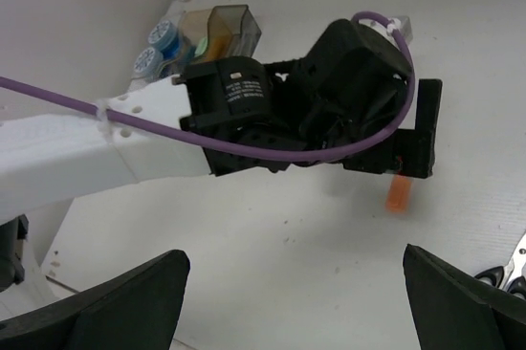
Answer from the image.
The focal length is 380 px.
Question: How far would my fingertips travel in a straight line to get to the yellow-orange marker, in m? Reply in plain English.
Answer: Around 0.340 m to the yellow-orange marker.

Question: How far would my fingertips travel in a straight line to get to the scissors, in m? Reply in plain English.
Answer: Around 0.330 m to the scissors.

